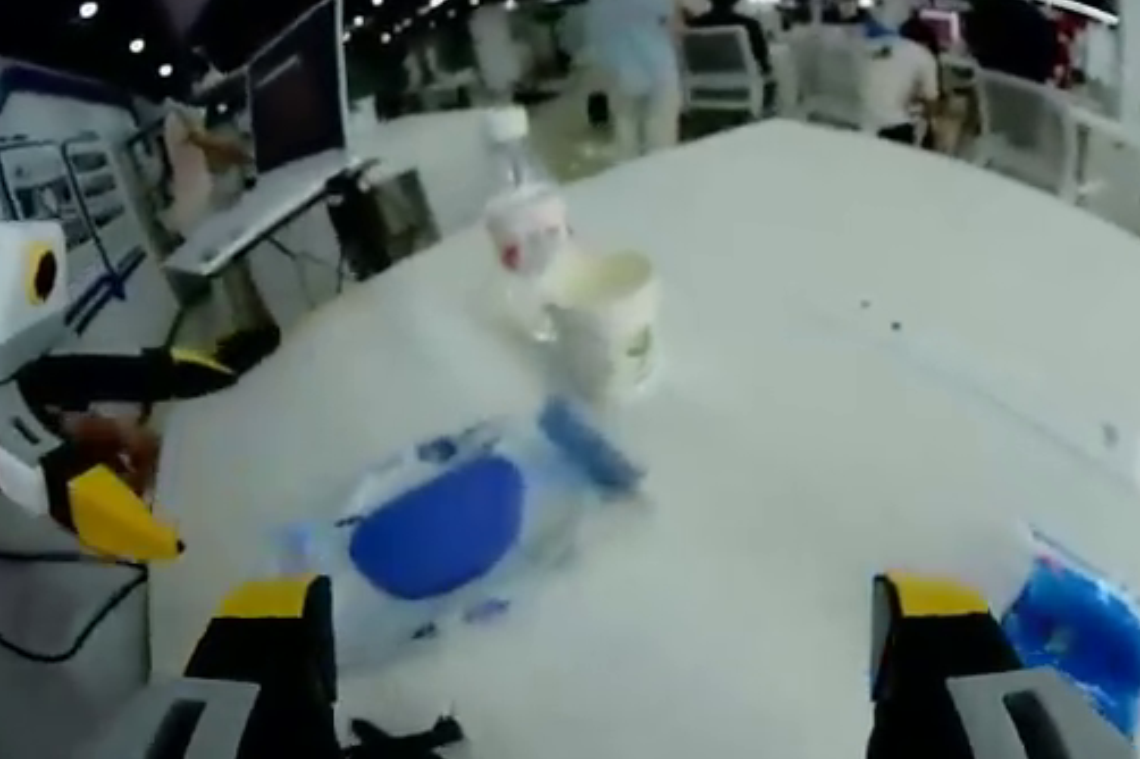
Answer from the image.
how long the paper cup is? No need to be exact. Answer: 9 cm.
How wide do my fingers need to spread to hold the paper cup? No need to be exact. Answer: 6 cm.
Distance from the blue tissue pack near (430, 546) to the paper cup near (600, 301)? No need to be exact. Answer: 16 cm.
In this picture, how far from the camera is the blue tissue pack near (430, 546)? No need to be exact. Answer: 23 cm.
